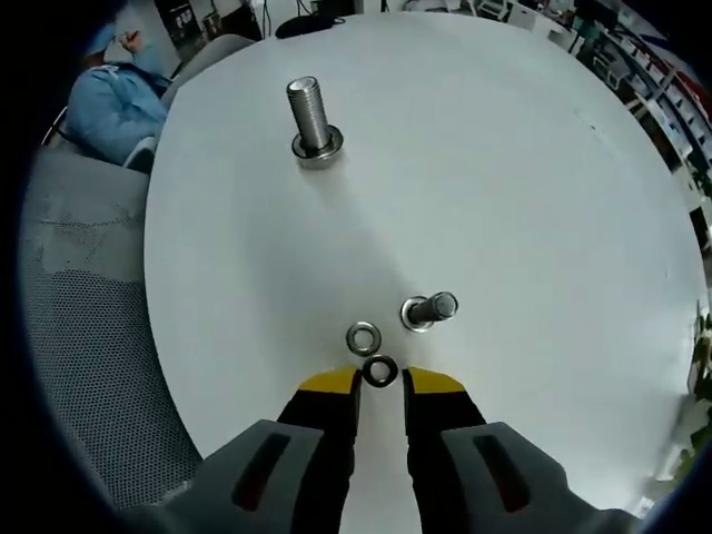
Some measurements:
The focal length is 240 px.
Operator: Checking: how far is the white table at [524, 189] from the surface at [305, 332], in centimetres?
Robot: 19.1 centimetres
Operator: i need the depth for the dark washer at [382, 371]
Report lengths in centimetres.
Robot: 12.2 centimetres
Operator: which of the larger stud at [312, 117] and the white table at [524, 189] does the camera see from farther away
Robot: the white table
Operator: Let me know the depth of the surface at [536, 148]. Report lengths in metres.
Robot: 0.167 metres
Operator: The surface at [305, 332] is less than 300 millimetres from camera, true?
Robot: yes
